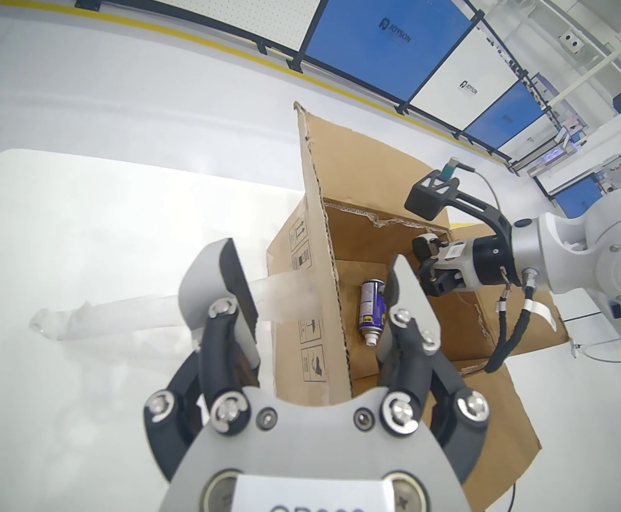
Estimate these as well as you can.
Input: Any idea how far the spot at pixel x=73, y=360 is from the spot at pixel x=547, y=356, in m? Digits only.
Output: 3.27
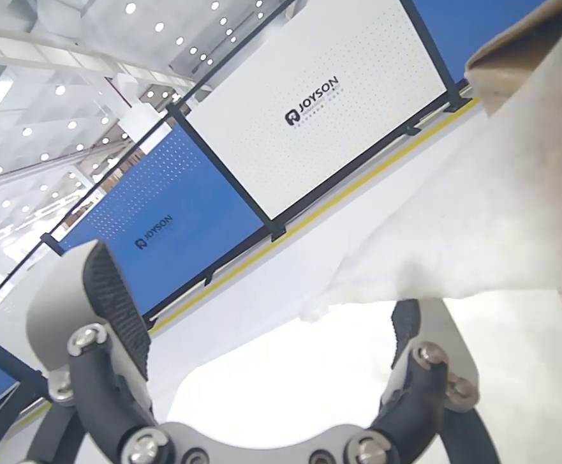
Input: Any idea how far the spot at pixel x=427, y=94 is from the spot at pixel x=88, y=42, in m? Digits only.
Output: 7.03
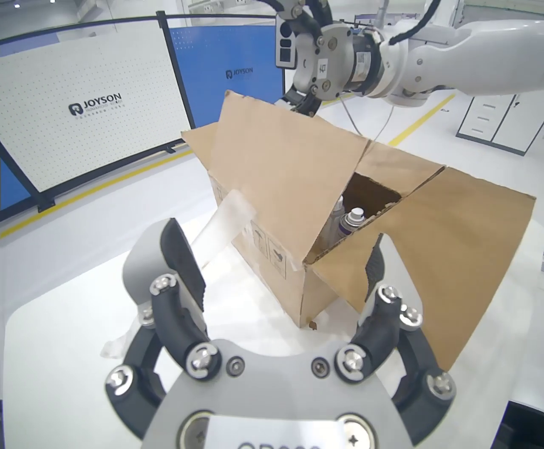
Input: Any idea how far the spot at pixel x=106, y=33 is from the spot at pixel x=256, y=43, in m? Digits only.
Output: 1.53
